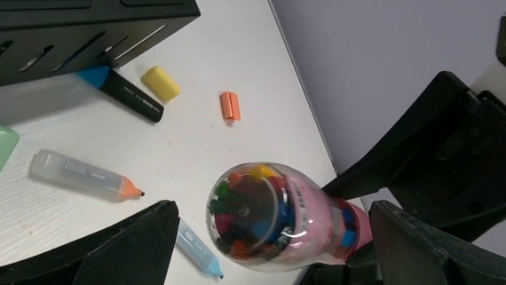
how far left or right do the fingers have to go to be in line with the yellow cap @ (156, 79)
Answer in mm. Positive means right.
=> -143
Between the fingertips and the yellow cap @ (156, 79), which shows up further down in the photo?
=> the fingertips
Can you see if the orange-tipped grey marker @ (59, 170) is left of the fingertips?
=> yes
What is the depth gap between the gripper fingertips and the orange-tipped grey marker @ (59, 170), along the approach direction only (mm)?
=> 106
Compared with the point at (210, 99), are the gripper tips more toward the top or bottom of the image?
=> bottom
